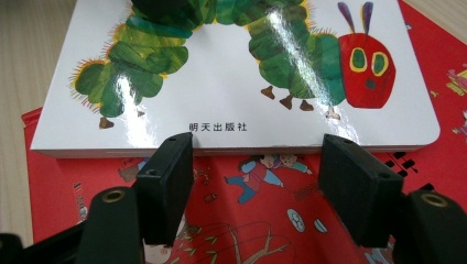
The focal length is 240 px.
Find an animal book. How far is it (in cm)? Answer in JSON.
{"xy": [261, 74], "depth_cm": 10.0}
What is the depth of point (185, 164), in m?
0.08
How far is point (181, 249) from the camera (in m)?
0.10
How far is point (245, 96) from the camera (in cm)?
9.7
